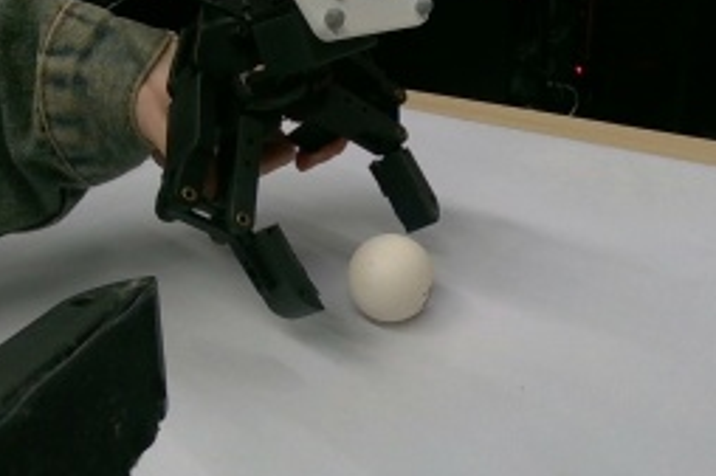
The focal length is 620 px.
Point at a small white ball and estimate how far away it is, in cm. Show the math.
Pixel: (390, 277)
Edge pixels: (390, 235), (390, 322)
Apparent span = 322 - 235 = 87 px
True span: about 3.9 cm
Distance from the camera = focal length * true span / apparent span = 620 * 3.9 / 87 = 27.8 cm
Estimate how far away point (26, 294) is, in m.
0.336
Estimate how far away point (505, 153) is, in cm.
44.9
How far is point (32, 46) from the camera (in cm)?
27.2
